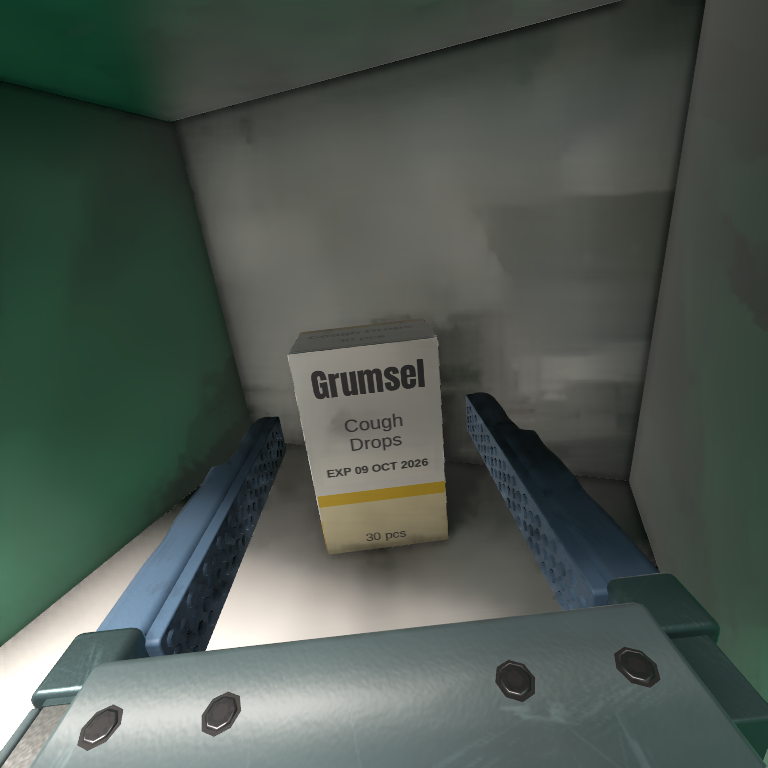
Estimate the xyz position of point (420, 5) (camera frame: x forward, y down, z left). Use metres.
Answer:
(0.169, -0.164, -0.016)

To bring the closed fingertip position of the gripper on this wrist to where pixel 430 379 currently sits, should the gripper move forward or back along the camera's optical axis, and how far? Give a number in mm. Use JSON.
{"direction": "forward", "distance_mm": 33}

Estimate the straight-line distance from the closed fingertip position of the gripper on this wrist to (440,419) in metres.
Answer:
0.05

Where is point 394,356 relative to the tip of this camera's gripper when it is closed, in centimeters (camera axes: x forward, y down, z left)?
(2.7, -3.0, -0.9)

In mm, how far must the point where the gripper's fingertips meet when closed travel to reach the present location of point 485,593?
115

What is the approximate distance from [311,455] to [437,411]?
0.238 ft

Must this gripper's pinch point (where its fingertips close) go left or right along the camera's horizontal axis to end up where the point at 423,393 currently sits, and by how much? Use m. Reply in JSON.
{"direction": "right", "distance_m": 0.025}

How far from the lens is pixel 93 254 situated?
0.779ft

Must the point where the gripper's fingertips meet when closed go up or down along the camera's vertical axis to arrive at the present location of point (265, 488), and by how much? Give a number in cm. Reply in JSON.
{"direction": "down", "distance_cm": 2.0}

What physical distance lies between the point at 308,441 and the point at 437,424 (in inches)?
2.76

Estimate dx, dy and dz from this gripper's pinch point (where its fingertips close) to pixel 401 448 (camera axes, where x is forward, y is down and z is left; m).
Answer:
(0.047, 0.019, -0.014)

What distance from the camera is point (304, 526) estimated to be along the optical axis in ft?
0.87

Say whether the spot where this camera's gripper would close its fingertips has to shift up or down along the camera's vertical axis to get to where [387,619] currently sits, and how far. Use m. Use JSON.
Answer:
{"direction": "down", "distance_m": 0.102}

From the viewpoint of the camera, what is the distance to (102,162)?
0.24 meters

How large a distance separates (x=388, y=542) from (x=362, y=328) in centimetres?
13.1

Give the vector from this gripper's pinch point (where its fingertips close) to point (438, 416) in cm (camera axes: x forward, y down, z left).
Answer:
(4.1, 0.1, -3.3)

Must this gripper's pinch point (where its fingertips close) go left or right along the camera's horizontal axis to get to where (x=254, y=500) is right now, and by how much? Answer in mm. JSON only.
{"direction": "left", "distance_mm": 38}

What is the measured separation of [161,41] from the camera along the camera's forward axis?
17.5cm

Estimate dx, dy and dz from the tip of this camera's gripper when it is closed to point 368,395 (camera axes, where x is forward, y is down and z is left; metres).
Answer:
(0.034, -0.011, 0.004)

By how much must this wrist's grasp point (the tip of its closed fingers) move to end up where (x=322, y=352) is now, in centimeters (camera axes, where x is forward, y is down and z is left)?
(2.4, -3.2, 2.6)
